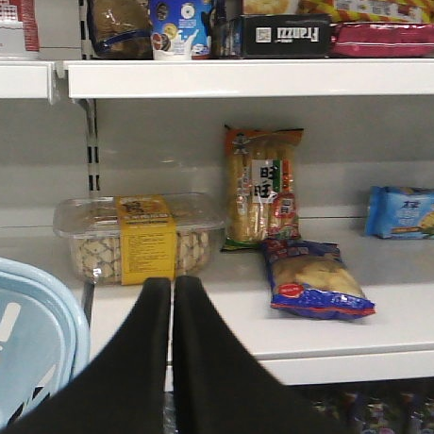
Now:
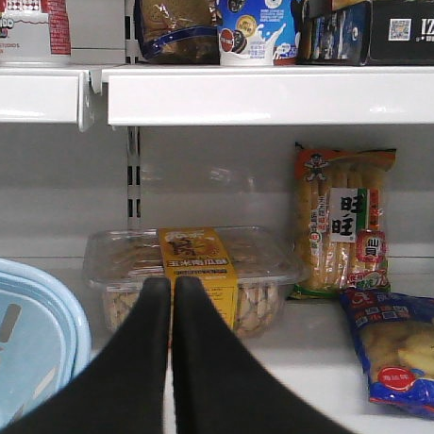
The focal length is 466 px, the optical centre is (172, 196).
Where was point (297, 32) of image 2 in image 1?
[208, 36]
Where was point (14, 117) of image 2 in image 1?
[2, 95]
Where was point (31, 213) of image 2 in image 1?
[4, 189]
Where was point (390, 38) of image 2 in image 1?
[257, 40]
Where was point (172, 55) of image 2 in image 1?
[118, 52]
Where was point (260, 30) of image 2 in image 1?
[180, 34]
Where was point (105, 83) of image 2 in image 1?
[66, 70]
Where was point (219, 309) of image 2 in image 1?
[161, 252]
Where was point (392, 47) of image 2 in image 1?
[259, 47]
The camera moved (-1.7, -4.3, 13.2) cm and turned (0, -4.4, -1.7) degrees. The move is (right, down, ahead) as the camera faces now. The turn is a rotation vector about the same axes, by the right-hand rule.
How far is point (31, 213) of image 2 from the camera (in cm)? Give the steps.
Match in image 1: (4, 189)
Lens distortion: small
With the camera's turn undone = (4, 189) rotated by (0, 4.4, 1.7) degrees = (44, 185)
Parallax in y = 185 - 213 = -28 px
Pixels from centre = 185 - 196 = -11 px
Depth = (focal length * move down - pixels from centre * move ahead) / parallax = (466 * (-4.3) - (-11) * 13.2) / (-28) = (-2003.8 - (-145.2)) / (-28) = -1858.6 / (-28) = 66.4 cm
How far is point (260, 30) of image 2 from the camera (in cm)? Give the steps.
Match in image 1: (180, 34)
Lens distortion: small
With the camera's turn undone = (180, 34) rotated by (0, 4.4, 1.7) degrees = (221, 34)
Parallax in x = 221 - 260 = -39 px
Pixels from centre = 221 - 172 = 49 px
Depth = (focal length * move right - pixels from centre * move ahead) / parallax = (466 * (-1.7) - 49 * 13.2) / (-39) = (-792.2 - 646.8) / (-39) = -1439 / (-39) = 36.9 cm
